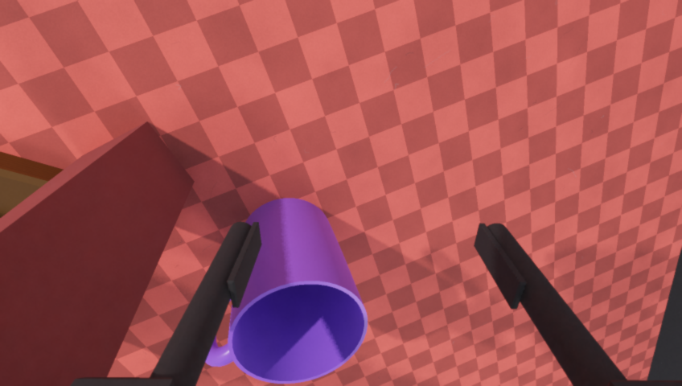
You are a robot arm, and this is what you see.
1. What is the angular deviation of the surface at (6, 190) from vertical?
~90 degrees.
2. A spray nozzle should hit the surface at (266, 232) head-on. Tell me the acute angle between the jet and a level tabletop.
~1 degree.
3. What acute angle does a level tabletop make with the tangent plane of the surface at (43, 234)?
~90 degrees.
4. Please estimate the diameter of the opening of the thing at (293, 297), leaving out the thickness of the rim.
~6.8 cm.
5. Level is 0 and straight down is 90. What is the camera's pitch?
~62 degrees.
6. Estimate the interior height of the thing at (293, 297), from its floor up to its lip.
~8.9 cm.
